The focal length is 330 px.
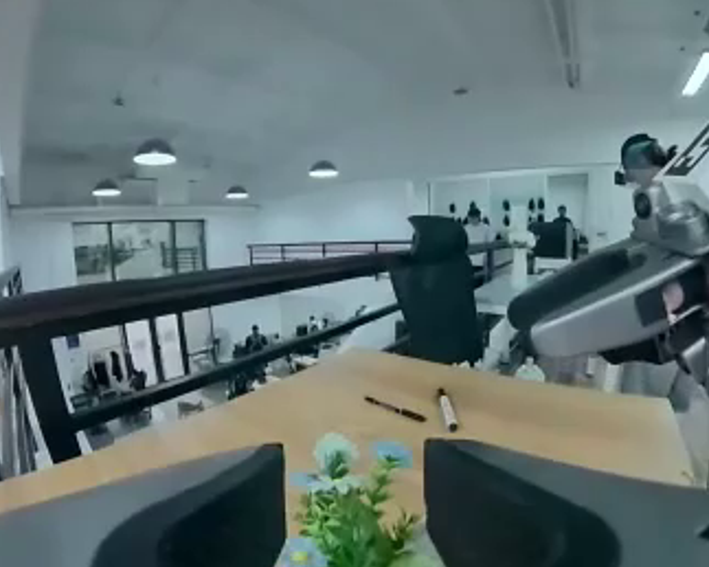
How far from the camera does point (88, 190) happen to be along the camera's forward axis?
549.4 centimetres

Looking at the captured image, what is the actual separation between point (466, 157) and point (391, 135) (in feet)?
4.836

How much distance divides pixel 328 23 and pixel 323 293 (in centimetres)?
552.2

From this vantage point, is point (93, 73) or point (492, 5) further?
point (93, 73)

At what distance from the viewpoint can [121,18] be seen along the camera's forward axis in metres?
2.480

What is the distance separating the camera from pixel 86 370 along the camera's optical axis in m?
6.113

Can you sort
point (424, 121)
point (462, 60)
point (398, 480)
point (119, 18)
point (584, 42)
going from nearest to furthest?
point (398, 480)
point (119, 18)
point (584, 42)
point (462, 60)
point (424, 121)

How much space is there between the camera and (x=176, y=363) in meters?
8.031

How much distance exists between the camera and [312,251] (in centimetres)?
739.6

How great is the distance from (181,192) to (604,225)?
820.6 cm

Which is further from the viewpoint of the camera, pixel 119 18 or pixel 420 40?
pixel 420 40

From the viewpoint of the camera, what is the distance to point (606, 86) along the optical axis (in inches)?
155.99

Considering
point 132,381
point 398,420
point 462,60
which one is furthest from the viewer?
point 132,381

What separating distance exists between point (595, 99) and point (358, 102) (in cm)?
393.1

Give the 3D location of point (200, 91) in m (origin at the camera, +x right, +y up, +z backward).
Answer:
(-2.346, 2.960, -4.391)

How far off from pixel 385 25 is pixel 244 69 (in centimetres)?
203.1

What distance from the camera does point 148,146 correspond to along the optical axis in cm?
329.9

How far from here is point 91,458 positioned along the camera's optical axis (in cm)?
41.8

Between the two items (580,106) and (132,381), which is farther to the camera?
(132,381)

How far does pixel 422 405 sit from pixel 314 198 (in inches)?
276.40

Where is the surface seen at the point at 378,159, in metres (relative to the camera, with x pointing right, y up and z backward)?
(0.484, 2.464, -6.329)

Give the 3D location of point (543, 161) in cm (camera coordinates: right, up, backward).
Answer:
(317.0, 204.5, -496.7)

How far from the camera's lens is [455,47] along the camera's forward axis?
375.0cm
